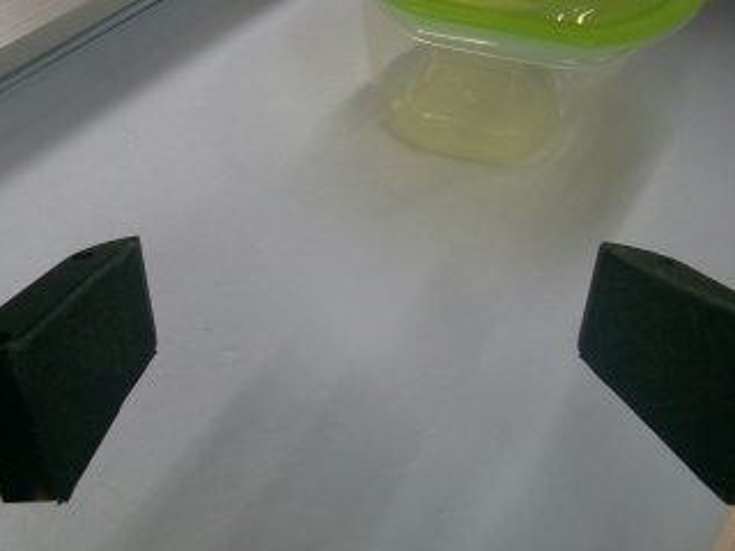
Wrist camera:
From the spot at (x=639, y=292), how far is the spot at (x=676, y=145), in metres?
0.137
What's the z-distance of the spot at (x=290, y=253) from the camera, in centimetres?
15.6
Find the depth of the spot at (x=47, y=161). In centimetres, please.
16.8
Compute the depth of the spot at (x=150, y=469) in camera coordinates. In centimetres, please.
12.1
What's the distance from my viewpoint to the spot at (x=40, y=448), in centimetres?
6.2
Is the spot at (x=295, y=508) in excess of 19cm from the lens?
nope
